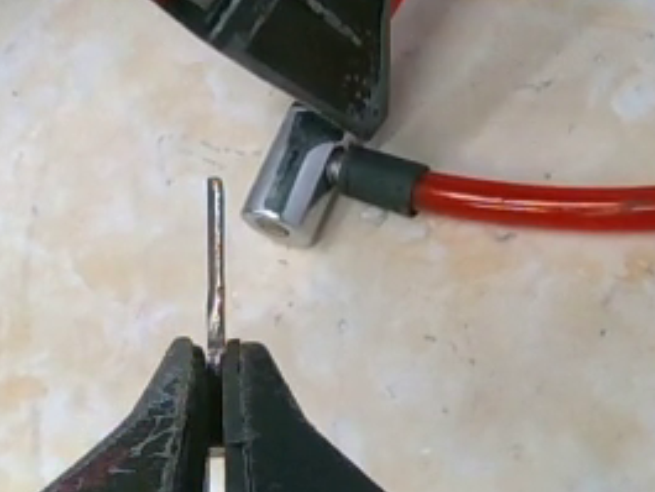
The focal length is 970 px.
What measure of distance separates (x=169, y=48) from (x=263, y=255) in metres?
0.111

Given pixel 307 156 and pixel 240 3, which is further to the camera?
pixel 307 156

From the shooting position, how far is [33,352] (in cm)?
34.3

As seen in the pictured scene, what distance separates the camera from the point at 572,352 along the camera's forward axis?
10.70 inches

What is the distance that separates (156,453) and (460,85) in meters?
0.247

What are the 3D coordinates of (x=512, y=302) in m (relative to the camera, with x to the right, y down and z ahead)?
(0.053, 0.016, 0.284)

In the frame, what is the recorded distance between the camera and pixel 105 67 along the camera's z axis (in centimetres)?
39.5

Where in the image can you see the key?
[213, 260]

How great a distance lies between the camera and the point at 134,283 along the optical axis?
339 millimetres

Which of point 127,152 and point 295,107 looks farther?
point 127,152

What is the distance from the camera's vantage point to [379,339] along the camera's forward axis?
0.967 feet

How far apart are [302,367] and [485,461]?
6.4 centimetres

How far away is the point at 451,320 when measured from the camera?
0.289m

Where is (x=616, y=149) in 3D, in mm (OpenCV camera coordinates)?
(85, -29, 294)

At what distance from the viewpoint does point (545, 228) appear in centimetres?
29.1

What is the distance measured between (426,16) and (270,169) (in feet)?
0.278

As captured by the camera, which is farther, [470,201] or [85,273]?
[85,273]

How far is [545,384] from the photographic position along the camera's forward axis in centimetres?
27.1
